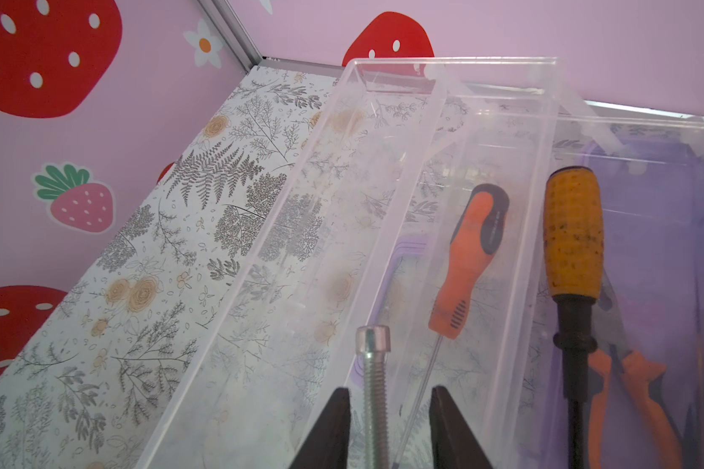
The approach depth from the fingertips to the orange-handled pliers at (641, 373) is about 57 mm.
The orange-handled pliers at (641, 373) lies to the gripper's right.
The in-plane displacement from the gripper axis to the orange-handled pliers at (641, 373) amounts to 153 mm to the right and 56 mm down.
